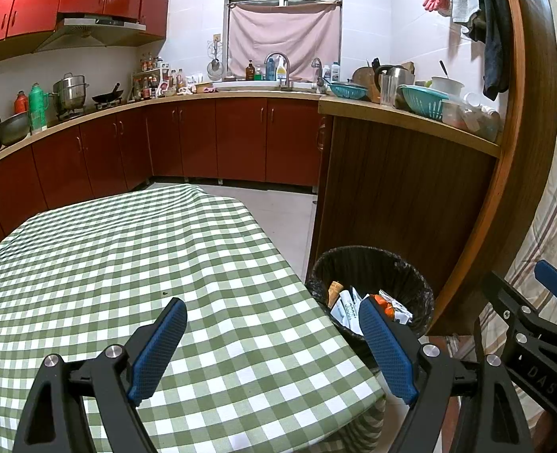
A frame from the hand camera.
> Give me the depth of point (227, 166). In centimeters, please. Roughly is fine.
Roughly 188 cm from the viewpoint.
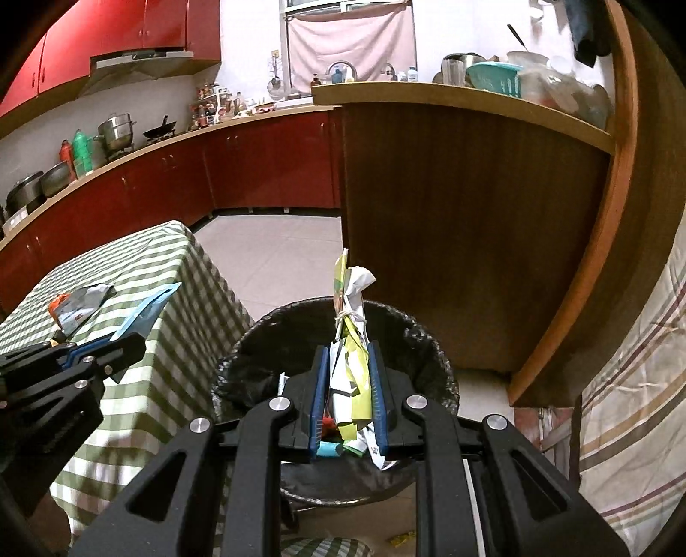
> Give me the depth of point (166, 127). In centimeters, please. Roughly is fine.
Roughly 135 cm from the viewpoint.
